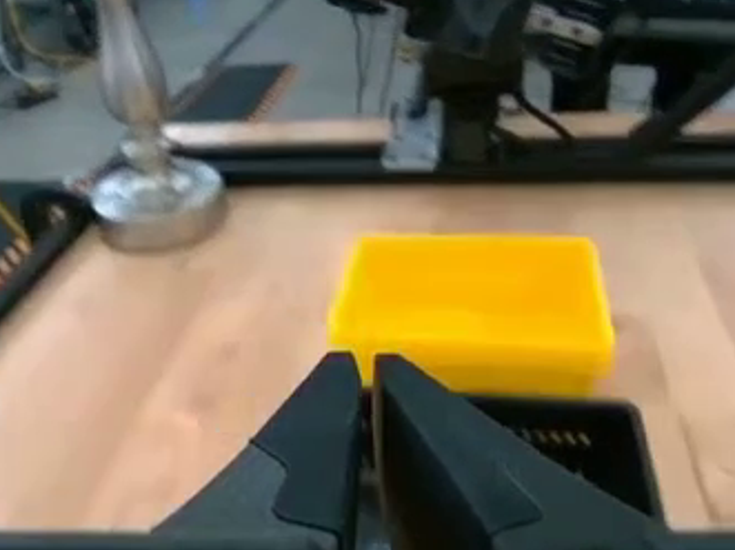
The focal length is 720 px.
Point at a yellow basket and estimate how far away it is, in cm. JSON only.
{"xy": [480, 304], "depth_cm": 48.1}
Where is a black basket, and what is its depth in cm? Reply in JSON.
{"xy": [585, 431], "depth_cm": 34.8}
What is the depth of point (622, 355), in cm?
46.4
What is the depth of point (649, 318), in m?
0.49
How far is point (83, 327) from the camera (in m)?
0.57
